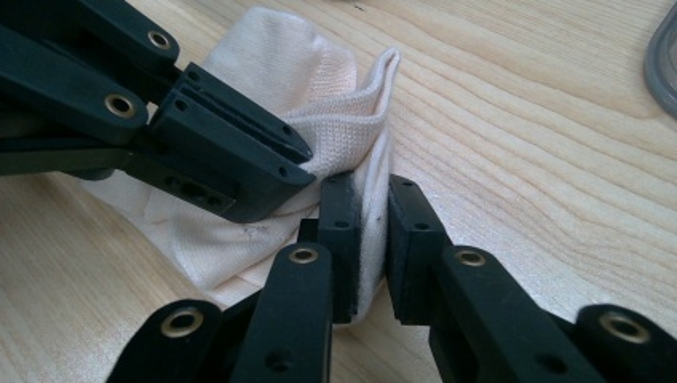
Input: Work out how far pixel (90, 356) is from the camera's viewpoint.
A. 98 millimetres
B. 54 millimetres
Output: A.
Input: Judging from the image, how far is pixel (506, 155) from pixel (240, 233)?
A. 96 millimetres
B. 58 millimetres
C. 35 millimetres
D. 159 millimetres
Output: A.
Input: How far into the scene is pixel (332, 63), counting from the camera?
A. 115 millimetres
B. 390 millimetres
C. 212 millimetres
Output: A.
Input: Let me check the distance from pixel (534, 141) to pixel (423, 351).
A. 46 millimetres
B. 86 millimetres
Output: B.
